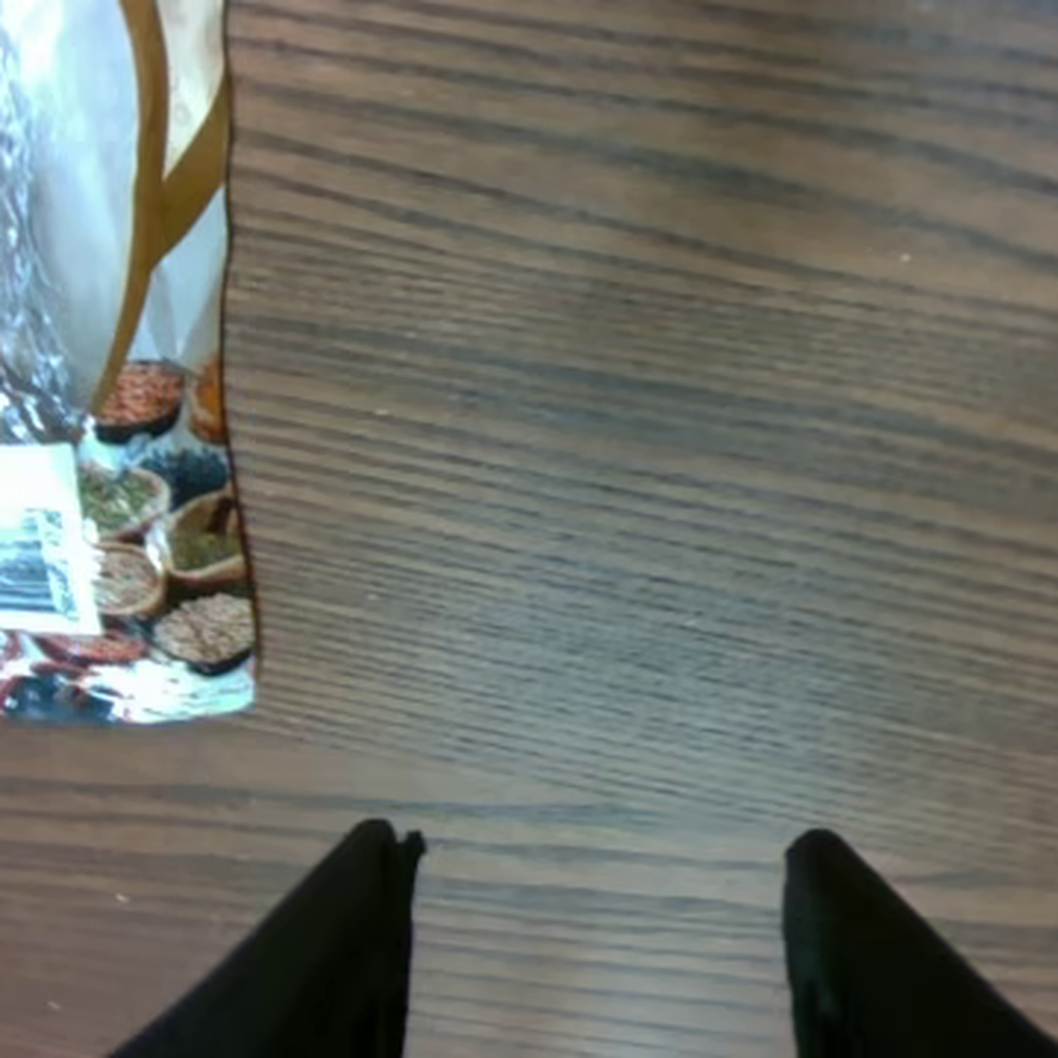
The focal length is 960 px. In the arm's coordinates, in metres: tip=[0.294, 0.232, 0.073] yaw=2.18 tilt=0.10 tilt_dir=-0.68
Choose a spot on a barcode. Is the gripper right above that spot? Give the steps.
Barcode: pixel (16, 539)
Where the gripper would land: (670, 523)
Gap right in the picture: about -0.104 m
Gap up in the picture: about 0.003 m
Picture right, in the arm's axes = (cos(yaw), sin(yaw)) = (cos(2.18), sin(2.18)) = (-0.572, 0.820)
Picture up, in the arm's axes = (-sin(yaw), cos(yaw)) = (-0.820, -0.572)
Move = gap right * picture right + gap up * picture up = -0.104 * (-0.572, 0.820) + 0.003 * (-0.820, -0.572) = (0.057, -0.087) m
Target = tip + move = (0.294, 0.232) + (0.057, -0.087) = (0.351, 0.145) m
Distance to move = sqrt(0.057^2 + (-0.087)^2) = 0.104 m
Lined up (within 0.02 m)? 0.104 >= 0.02, so no
